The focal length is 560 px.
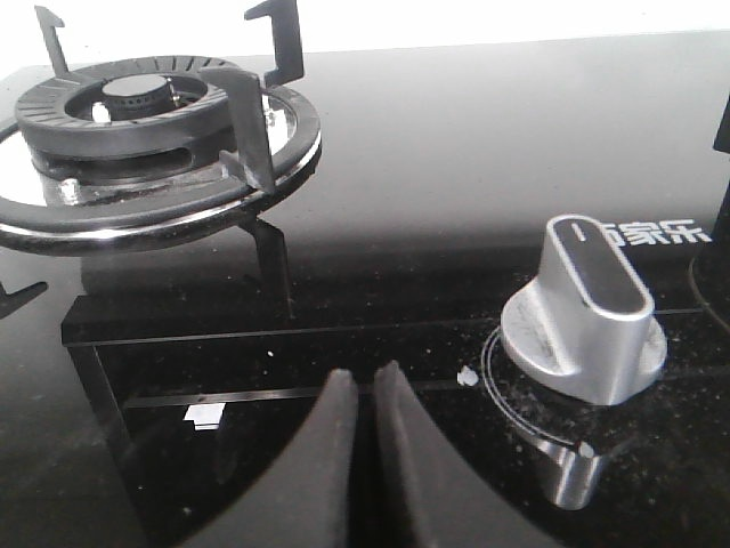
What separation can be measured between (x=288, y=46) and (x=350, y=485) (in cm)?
30.6

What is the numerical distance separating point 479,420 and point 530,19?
19.96 inches

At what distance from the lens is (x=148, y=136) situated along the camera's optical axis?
0.850 feet

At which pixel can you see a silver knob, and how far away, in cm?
(584, 313), 13.3 cm

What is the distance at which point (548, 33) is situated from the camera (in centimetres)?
55.7

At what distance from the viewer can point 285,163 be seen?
0.279m

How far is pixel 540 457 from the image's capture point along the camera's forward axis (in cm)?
14.3

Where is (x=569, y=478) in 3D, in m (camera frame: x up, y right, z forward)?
(-0.056, 0.050, 0.137)

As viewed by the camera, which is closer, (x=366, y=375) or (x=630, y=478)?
(x=630, y=478)

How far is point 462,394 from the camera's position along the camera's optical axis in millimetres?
161

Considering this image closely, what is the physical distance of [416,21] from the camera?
1.815ft

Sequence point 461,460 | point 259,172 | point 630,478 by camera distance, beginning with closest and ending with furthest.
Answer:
point 461,460 → point 630,478 → point 259,172

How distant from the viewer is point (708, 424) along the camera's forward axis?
14.9 cm

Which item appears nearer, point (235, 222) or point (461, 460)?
point (461, 460)

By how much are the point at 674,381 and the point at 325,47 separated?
46.3 centimetres

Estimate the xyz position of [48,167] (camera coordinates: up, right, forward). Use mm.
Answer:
(40, -157, 279)

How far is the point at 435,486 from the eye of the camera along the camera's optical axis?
0.065m

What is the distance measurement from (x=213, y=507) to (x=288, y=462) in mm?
76
